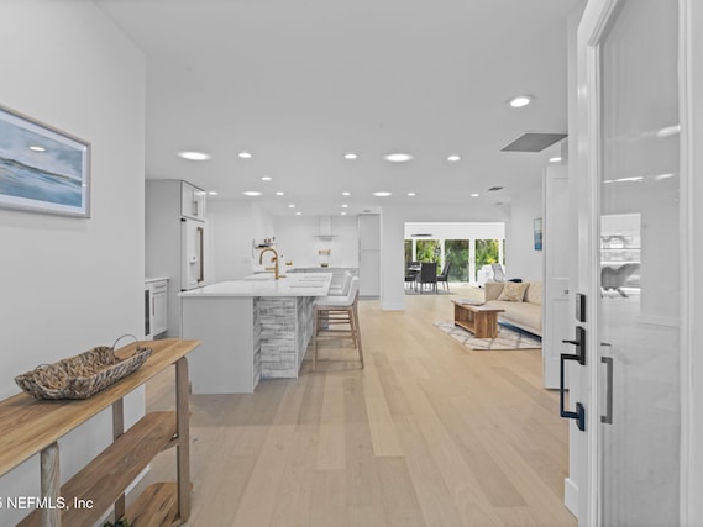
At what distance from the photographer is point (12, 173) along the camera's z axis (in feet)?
4.27

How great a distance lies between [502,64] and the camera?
2.32 metres

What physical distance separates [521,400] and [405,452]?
55.2 inches

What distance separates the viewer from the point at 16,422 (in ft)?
3.39

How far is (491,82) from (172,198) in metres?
4.96

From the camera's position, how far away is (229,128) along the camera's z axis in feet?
11.2

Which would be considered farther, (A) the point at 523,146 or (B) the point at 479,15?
(A) the point at 523,146

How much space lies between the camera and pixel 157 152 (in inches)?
164

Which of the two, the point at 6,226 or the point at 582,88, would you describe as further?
the point at 6,226

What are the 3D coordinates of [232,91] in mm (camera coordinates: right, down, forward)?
(-847, -1227, 2652)

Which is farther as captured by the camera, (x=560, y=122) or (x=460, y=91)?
(x=560, y=122)

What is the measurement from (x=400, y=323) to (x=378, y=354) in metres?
2.13

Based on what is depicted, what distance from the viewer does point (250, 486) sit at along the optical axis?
199cm

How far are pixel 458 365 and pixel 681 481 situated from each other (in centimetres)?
379

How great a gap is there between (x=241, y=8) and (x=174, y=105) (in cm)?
138

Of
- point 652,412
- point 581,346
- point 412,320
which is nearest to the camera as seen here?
point 652,412

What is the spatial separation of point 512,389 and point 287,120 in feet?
10.4

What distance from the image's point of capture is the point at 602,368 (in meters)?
0.99

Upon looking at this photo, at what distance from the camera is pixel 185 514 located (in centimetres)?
173

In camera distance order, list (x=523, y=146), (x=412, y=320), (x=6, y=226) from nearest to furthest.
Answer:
1. (x=6, y=226)
2. (x=523, y=146)
3. (x=412, y=320)

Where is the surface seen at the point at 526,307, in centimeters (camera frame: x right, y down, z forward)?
(269, 68, 567)

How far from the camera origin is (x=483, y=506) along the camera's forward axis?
1825 millimetres

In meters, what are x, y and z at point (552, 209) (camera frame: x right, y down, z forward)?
(1.78, -0.48, 3.28)
